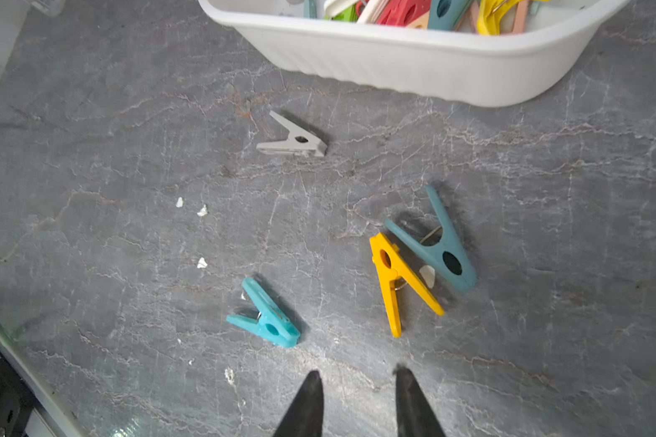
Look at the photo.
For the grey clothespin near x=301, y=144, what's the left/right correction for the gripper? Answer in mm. 38 mm to the left.
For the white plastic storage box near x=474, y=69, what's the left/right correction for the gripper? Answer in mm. 54 mm to the right.
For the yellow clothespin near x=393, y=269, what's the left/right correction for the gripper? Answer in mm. 22 mm to the right.
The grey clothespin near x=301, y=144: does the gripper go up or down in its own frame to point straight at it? Up.
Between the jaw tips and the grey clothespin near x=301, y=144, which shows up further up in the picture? The grey clothespin near x=301, y=144.
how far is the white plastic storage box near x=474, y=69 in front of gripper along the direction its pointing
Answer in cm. 8.4 cm.
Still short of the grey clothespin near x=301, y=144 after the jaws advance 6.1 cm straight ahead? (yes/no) Yes.
